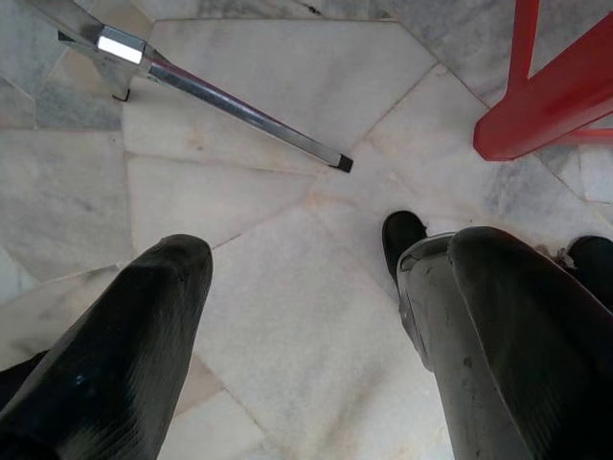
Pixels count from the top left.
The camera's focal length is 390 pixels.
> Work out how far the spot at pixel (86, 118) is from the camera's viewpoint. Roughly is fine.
0.68 m
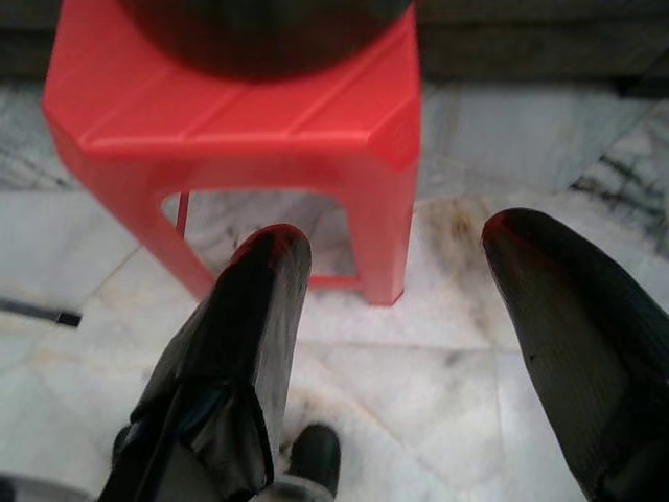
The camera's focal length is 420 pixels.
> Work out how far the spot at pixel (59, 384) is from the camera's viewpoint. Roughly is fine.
0.66 m
